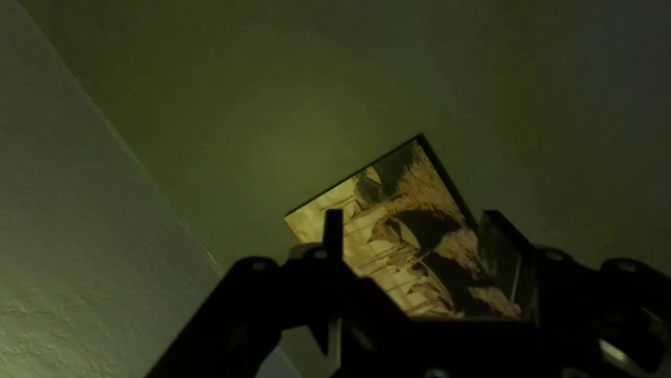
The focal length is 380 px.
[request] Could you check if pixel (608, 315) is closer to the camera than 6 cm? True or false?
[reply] false
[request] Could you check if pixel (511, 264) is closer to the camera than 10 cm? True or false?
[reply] false
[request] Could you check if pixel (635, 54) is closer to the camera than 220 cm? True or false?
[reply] true
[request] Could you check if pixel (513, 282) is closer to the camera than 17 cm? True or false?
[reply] true
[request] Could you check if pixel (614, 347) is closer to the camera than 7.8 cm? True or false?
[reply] false
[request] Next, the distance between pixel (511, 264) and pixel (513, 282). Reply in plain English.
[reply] Taking depth into account, pixel (511, 264) and pixel (513, 282) are 0.7 cm apart.
